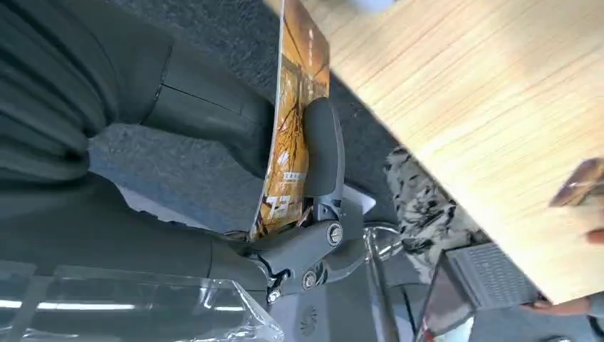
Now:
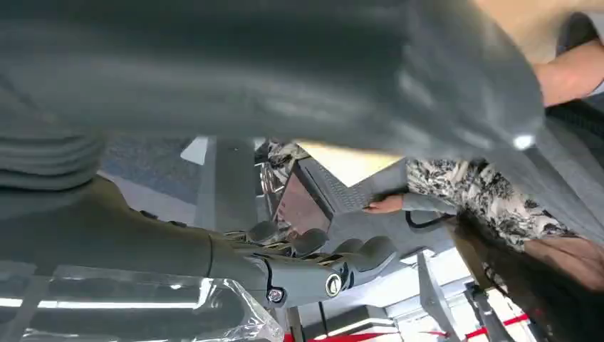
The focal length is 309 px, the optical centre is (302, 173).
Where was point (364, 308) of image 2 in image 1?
out of view
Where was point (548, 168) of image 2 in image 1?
out of view
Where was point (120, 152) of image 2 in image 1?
[229, 212]
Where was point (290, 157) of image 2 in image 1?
[431, 242]
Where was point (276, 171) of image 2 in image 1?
[412, 257]
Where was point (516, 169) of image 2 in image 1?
out of view
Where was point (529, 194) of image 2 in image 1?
out of view
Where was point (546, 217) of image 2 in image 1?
out of view
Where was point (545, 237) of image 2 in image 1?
out of view
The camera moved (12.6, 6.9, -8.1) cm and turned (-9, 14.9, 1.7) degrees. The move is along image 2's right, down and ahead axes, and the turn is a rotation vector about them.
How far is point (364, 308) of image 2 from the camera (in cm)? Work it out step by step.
In image 1: out of view, so can't triangulate
Depth: about 412.2 cm
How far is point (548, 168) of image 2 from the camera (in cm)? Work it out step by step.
In image 1: out of view, so can't triangulate
Depth: about 53.3 cm
